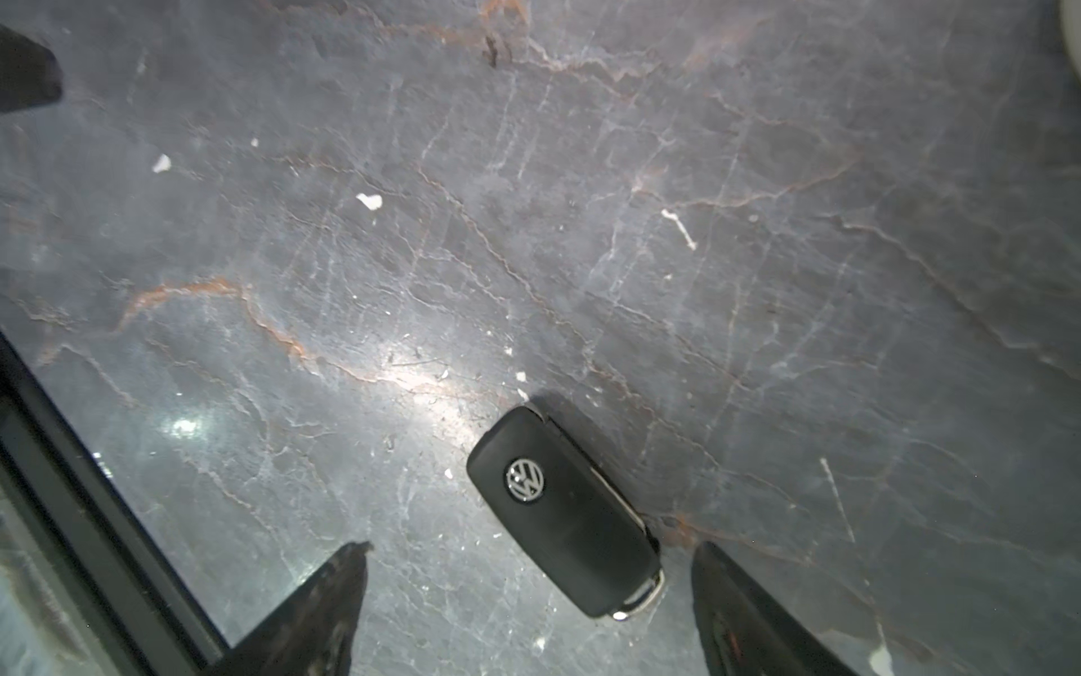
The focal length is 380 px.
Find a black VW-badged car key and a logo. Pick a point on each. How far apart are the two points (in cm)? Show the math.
Black VW-badged car key: at (576, 526), depth ≈ 11.3 cm
Logo: at (523, 472), depth ≈ 11.8 cm
Gap across the image ≈ 2.1 cm
Depth gap = 11.8 - 11.3 = 0.5 cm
Straight-line distance = √(gap across the image² + depth gap²) = √(2.1² + 0.5²) = 2.2 cm
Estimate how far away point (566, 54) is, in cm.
13.1
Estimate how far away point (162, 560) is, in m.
0.179
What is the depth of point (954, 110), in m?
0.104
